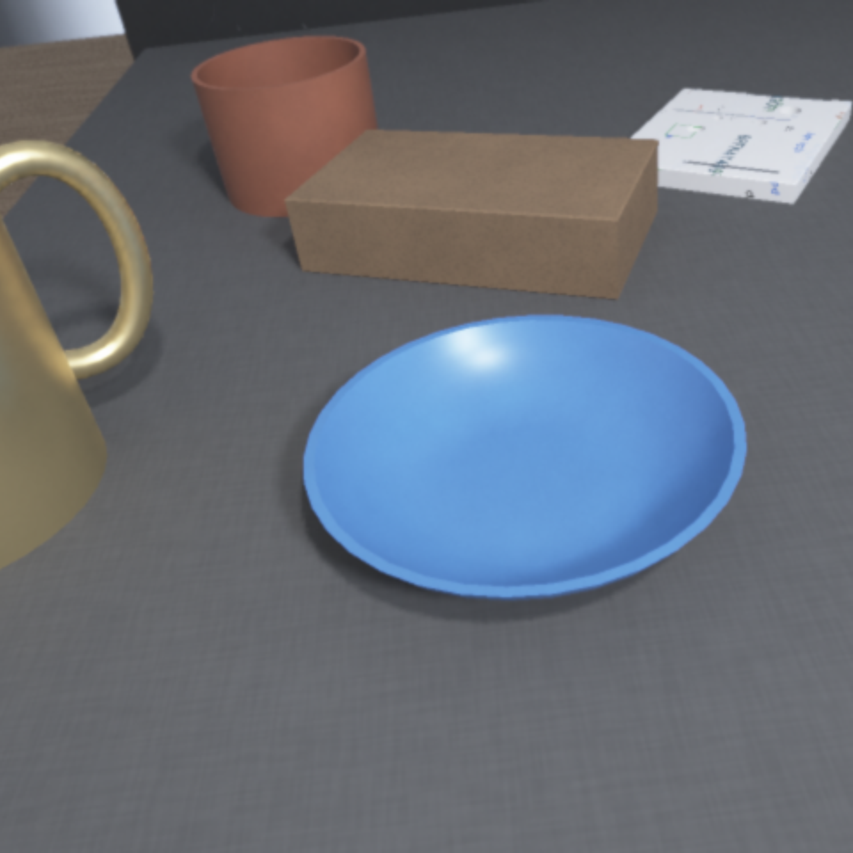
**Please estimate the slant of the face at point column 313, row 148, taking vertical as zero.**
1°

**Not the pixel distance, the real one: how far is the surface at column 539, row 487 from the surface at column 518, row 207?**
13.1 centimetres

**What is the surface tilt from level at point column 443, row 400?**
35°

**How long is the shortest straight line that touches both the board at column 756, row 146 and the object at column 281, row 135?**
11.6 centimetres

